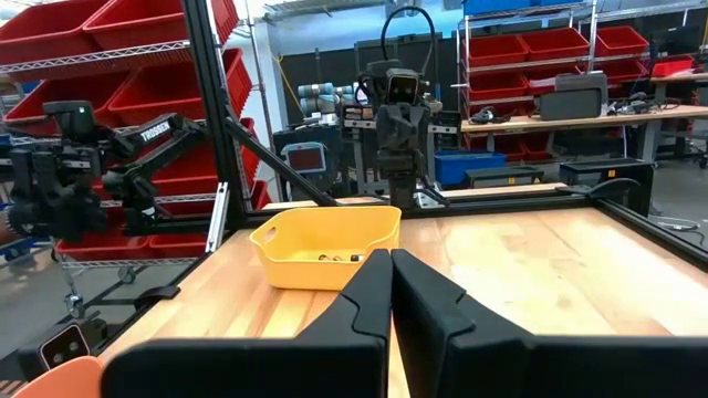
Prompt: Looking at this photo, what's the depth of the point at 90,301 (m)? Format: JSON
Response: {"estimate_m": 2.08}

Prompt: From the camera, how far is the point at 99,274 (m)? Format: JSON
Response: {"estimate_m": 2.44}

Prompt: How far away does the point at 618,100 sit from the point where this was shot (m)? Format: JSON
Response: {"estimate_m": 2.99}

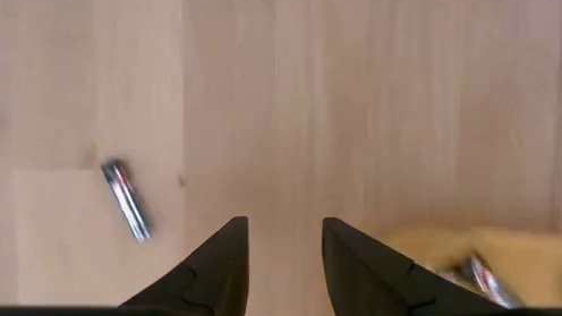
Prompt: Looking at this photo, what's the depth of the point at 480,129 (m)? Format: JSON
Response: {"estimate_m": 0.19}

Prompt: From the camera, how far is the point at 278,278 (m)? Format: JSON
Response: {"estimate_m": 0.19}

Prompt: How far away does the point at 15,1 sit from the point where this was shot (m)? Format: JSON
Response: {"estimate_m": 0.18}

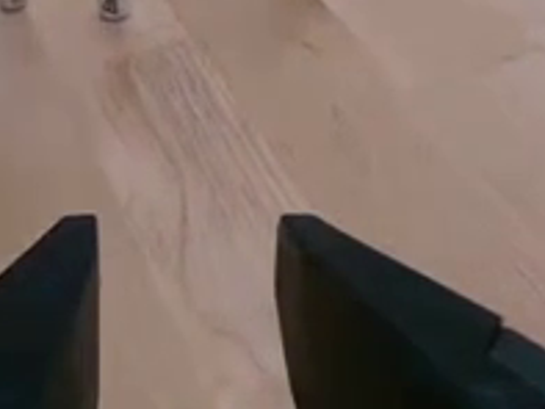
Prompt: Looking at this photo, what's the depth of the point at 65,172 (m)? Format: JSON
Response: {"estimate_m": 0.24}

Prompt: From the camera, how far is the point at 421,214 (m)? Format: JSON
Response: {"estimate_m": 0.24}

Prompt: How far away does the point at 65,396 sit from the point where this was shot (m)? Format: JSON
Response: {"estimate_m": 0.08}

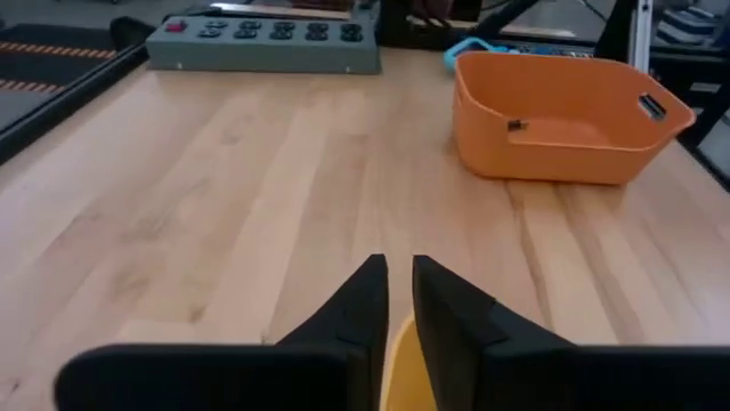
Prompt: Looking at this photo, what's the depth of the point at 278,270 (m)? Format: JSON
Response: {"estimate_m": 0.28}

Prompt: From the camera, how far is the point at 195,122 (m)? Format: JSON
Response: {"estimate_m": 0.42}

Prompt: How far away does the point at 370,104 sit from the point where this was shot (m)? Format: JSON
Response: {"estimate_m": 0.48}

